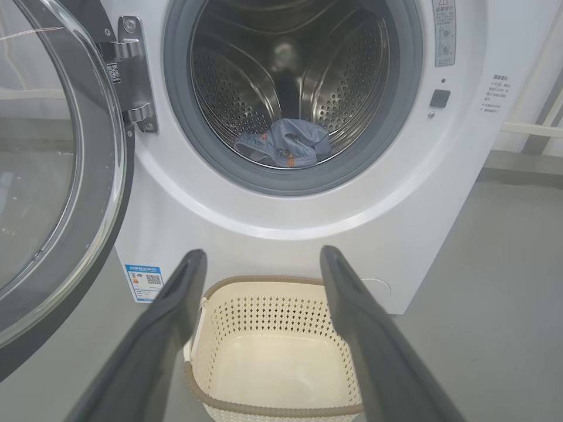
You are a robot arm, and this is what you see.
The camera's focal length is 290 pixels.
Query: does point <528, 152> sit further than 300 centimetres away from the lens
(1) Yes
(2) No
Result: 2
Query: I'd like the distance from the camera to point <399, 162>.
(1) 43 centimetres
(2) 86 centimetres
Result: 1
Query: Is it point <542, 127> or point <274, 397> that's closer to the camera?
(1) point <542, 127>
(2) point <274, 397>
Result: 2
